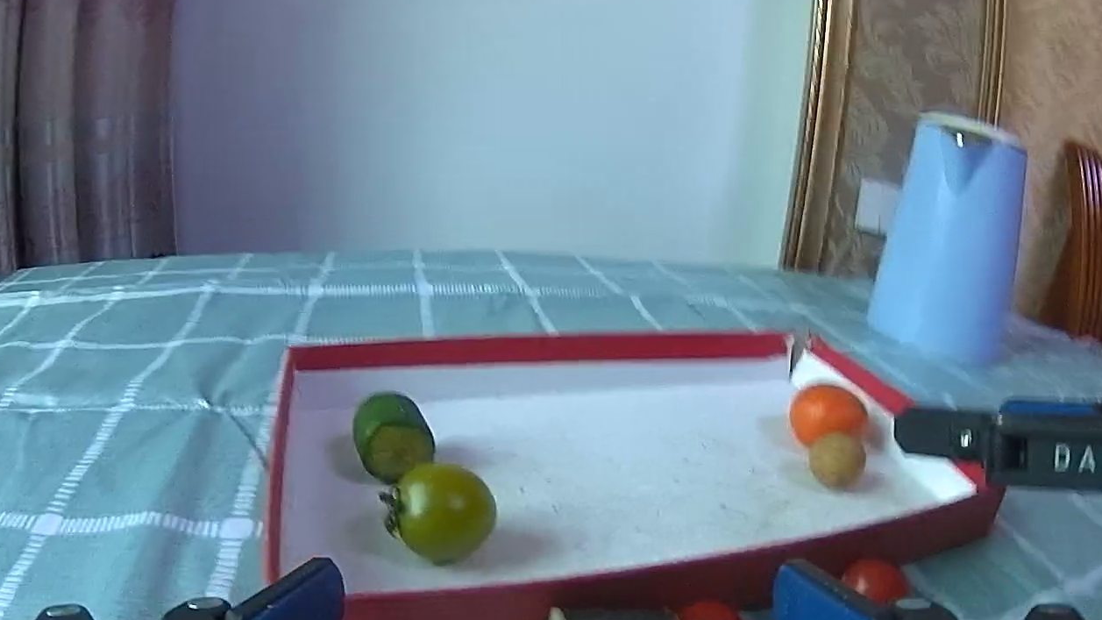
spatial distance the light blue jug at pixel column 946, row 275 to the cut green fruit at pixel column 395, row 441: 52.8 centimeters
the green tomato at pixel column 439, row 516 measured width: 3.4 centimeters
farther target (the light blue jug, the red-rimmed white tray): the light blue jug
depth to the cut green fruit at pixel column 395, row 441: 25.9 centimeters
